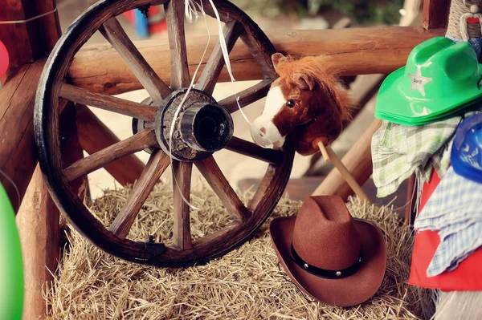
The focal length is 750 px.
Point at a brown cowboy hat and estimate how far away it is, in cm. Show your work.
Pixel: (330, 252)
Edge pixels: (283, 217), (377, 289)
Apparent span = sqrt((377 - 283)^2 + (289 - 217)^2) = 118 px
Physical span: about 28.8 cm
Distance from the camera = focal length * physical span / apparent span = 750 * 28.8 / 118 = 183.1 cm
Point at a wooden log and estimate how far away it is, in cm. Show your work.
Pixel: (245, 68)
Edge pixels: (68, 71), (441, 33)
Apparent span = sqrt((441 - 68)^2 + (71 - 33)^2) = 375 px
Physical span: about 103.7 cm
Distance from the camera = focal length * physical span / apparent span = 750 * 103.7 / 375 = 207.4 cm
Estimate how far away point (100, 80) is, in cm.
200.3
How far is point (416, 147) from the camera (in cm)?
157.9
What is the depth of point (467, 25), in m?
1.747
